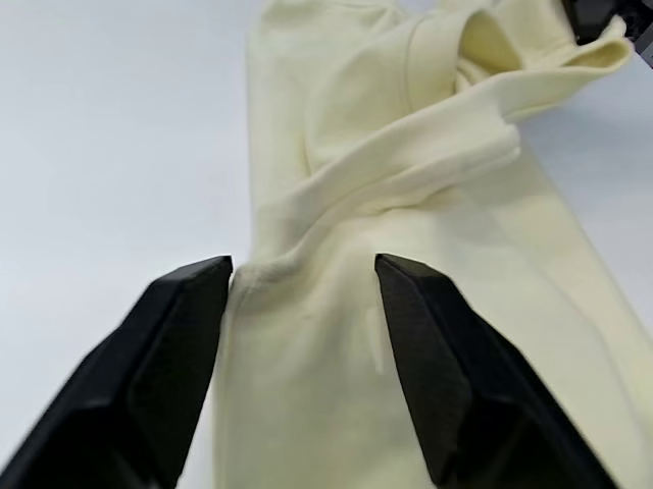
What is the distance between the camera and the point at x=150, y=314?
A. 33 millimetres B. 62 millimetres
B.
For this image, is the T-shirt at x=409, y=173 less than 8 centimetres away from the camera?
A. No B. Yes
A.
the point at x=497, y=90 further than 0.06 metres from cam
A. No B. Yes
B.
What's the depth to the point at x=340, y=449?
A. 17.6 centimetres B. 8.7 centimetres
B.
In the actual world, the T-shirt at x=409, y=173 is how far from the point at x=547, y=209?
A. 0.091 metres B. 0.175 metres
A.
